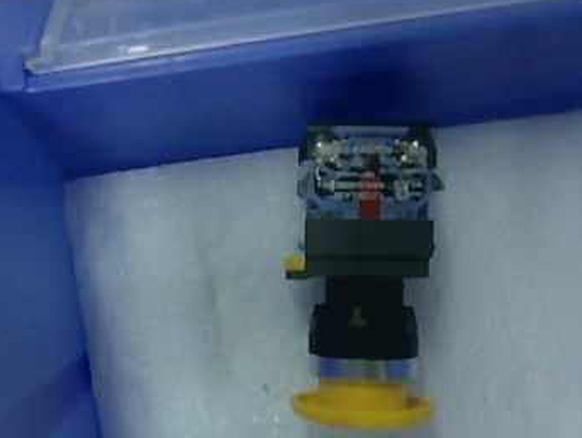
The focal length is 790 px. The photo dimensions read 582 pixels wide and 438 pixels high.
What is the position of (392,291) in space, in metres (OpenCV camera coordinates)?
(0.029, 0.021, 0.228)

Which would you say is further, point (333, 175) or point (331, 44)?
point (333, 175)

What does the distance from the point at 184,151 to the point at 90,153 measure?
0.028m

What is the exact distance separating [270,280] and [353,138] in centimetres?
5.2

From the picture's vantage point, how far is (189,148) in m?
0.245

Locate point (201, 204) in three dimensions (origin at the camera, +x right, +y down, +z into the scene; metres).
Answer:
(-0.028, -0.004, 0.249)

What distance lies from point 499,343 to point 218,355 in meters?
0.088

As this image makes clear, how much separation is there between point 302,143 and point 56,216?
0.079 meters

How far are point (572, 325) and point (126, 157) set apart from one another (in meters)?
0.148

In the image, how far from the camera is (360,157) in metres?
0.230

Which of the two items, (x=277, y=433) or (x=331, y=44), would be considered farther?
(x=277, y=433)

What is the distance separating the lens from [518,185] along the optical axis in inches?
9.70

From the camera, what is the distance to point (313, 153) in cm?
23.0

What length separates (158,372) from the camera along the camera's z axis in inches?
9.78

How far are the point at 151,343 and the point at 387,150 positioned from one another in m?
0.095

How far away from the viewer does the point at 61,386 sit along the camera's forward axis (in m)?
0.229

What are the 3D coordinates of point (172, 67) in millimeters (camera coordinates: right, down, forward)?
(-31, -39, 209)

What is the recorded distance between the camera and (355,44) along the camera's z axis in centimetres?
20.9

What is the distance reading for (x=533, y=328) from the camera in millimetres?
246

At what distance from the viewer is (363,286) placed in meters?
0.227
